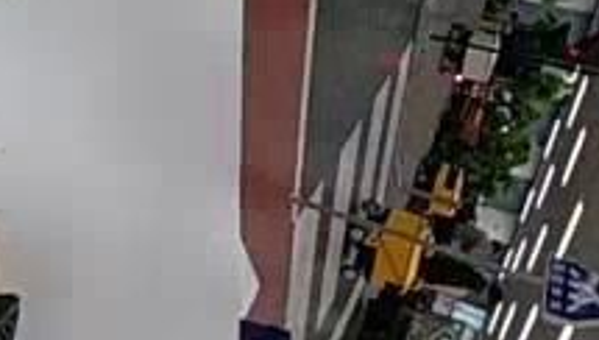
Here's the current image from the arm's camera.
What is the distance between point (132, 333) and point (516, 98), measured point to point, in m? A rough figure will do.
That's roughly 8.87 meters.
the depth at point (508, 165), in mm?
I'd estimate 8670 millimeters.
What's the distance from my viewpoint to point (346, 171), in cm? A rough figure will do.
Depth: 487 centimeters.
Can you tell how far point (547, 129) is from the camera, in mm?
Looks like 8784 millimeters.
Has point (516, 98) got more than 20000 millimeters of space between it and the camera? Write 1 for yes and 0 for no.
0
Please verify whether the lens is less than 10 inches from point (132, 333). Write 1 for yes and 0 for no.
0
